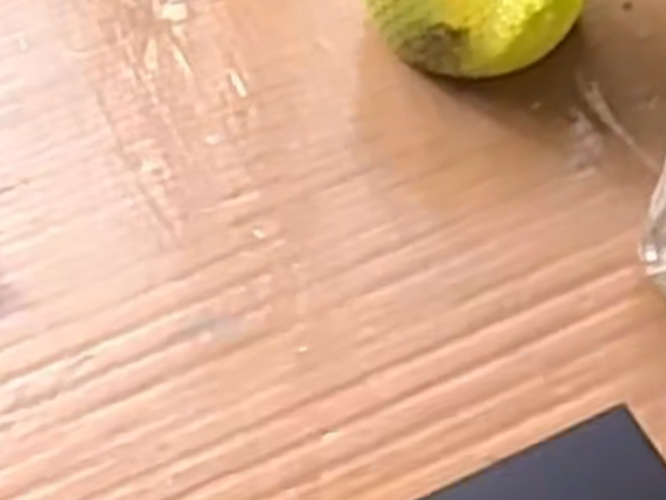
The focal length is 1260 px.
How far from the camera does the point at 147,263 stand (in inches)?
23.03

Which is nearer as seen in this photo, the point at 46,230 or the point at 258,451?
the point at 258,451

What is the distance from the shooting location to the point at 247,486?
519 millimetres

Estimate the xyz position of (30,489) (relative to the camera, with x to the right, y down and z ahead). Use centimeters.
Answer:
(-12.7, 10.1, 52.1)

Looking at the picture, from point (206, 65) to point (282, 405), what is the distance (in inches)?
8.07

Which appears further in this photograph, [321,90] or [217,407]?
[321,90]

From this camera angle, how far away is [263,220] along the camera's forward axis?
59.4cm

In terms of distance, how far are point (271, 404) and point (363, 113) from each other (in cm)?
16.7

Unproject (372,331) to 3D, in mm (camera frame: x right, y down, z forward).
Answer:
(17, 37, 560)

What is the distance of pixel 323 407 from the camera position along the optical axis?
0.54m

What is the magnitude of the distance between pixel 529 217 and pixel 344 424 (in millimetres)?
139

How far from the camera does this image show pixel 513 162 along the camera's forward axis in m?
0.61

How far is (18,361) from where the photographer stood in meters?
0.56

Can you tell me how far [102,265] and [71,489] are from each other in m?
0.11

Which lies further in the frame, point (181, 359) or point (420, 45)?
point (420, 45)

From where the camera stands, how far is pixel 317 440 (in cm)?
53.1

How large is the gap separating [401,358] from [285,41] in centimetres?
20.0

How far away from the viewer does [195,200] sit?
0.60 metres

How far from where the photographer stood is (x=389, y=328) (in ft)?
1.84

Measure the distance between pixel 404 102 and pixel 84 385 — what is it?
216mm

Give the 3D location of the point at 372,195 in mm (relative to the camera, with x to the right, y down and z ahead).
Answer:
(19, -26, 599)
